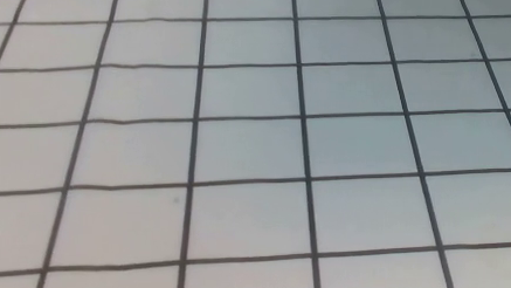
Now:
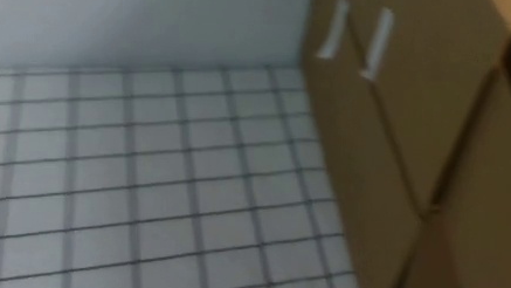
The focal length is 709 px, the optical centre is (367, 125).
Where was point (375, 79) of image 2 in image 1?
out of view
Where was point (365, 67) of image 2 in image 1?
out of view
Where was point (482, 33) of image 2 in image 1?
out of view
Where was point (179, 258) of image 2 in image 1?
out of view
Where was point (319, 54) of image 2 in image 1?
out of view
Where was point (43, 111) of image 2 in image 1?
out of view
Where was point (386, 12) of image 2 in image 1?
out of view
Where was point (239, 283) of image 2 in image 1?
out of view
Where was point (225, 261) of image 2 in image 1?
out of view
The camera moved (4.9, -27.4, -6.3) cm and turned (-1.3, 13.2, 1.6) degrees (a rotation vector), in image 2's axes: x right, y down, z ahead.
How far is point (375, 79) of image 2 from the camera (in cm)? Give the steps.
In image 1: out of view, so can't triangulate
Depth ≈ 52.7 cm
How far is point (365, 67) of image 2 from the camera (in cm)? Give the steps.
In image 1: out of view, so can't triangulate
Depth ≈ 54.8 cm
